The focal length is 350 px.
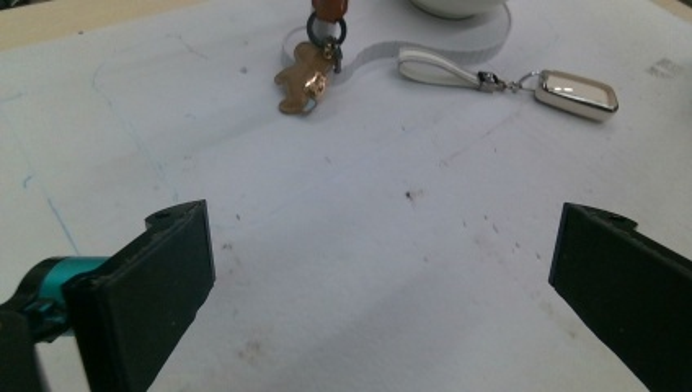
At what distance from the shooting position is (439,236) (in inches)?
8.40

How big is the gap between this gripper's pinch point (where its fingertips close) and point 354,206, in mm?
102

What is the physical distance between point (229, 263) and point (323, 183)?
73 mm

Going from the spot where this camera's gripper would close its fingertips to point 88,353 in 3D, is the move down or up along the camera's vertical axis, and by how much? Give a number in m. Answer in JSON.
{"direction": "down", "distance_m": 0.018}

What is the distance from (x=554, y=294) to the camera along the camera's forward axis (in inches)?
8.07

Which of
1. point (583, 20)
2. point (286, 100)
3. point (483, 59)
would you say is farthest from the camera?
point (583, 20)

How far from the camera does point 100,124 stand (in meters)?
0.22

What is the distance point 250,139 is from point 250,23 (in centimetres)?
12.8

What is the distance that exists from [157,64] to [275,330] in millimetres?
206

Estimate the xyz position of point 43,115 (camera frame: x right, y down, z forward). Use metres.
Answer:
(-0.184, -0.049, 0.214)

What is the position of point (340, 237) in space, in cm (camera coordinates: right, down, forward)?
(-0.2, 2.4, 20.2)

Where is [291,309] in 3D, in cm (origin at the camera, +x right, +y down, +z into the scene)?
(-2.6, 5.7, 17.6)

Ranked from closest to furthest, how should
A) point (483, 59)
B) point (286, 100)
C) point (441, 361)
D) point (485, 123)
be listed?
point (441, 361)
point (286, 100)
point (485, 123)
point (483, 59)

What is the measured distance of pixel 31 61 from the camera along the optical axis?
23.5cm

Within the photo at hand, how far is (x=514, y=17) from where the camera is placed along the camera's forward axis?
0.39 metres

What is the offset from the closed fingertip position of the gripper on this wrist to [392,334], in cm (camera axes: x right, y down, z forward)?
(1.4, 6.4, 6.6)

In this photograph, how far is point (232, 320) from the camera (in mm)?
169

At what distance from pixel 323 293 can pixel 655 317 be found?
0.14 meters

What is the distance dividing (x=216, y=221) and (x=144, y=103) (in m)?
0.10

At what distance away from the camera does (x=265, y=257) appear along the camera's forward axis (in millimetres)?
189

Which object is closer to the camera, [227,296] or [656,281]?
[656,281]

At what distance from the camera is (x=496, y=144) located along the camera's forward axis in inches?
10.42

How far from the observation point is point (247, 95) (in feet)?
0.82

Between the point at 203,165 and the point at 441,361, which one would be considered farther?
the point at 203,165

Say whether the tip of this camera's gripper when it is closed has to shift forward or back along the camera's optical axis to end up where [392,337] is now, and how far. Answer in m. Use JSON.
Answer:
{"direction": "forward", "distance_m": 0.065}

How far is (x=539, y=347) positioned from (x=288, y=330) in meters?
0.13

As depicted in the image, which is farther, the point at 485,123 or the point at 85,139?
the point at 485,123
